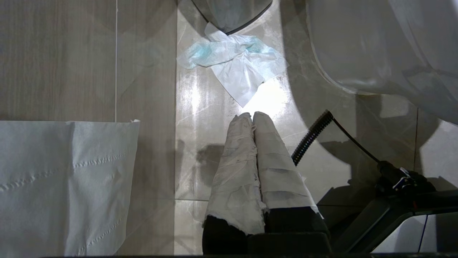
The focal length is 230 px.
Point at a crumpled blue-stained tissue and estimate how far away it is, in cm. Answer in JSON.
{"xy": [236, 61], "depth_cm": 59.1}
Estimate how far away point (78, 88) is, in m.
0.256
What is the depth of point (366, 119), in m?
0.587
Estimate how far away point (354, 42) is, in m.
0.431
